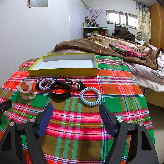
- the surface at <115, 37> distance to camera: 56.4 in
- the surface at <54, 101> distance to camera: 7.4 in
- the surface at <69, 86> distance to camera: 8.2 in
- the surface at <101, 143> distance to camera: 4.3 in
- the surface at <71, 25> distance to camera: 58.3 in
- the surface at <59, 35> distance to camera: 51.0 in
